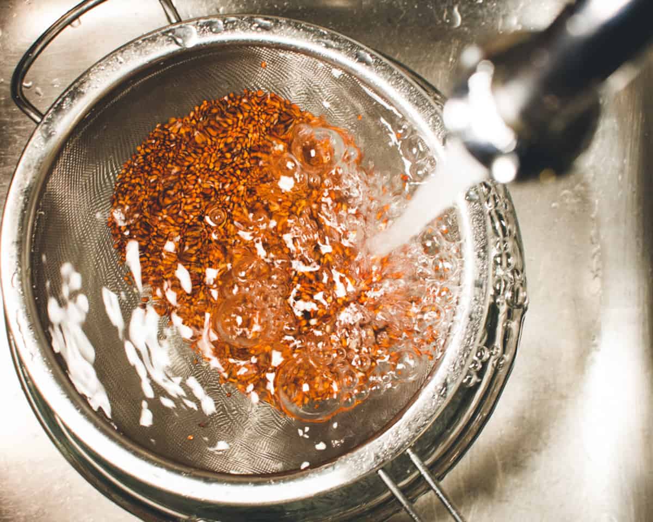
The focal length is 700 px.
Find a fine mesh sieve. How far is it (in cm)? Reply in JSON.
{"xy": [105, 268], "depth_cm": 28.1}
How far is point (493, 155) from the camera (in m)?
0.202
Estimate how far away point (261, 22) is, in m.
0.252
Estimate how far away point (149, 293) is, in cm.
28.6
